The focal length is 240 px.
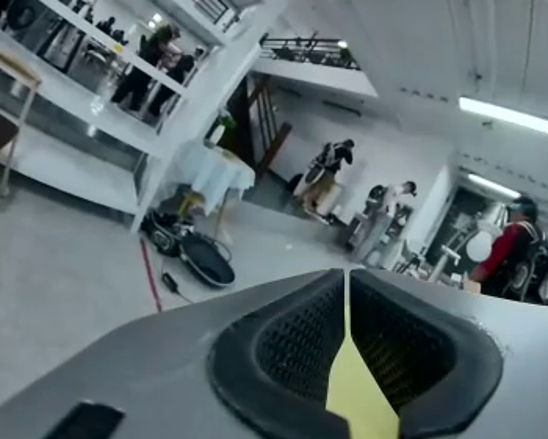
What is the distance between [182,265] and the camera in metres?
1.70

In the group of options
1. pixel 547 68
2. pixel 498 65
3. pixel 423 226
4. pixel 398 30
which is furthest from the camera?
pixel 423 226

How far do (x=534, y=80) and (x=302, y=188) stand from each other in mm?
4171

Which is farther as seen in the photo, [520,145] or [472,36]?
[520,145]

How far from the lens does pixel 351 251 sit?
14.095 feet

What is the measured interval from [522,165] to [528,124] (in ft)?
6.87

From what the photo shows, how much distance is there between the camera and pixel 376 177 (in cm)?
427.6

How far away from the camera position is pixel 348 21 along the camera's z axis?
2032 mm

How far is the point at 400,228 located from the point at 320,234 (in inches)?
56.01

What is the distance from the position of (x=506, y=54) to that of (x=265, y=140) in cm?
483.8

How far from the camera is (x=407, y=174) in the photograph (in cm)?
388.9

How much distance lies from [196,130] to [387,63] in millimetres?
2721

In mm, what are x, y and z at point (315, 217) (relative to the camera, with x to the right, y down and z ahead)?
(740, -29, 4334)

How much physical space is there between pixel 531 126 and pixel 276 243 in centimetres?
310.5

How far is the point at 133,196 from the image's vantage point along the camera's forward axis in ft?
5.74

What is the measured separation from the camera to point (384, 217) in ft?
11.25

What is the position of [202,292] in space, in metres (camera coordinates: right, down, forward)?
(-0.447, 0.457, 1.559)

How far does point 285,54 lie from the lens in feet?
18.11

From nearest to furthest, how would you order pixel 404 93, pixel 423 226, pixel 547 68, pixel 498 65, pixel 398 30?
pixel 547 68, pixel 498 65, pixel 398 30, pixel 404 93, pixel 423 226

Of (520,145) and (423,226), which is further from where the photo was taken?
(423,226)

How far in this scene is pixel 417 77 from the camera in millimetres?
2419

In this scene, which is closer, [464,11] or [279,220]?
[464,11]

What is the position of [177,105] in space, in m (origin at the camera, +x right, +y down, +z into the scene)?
(-0.833, -0.874, 1.821)
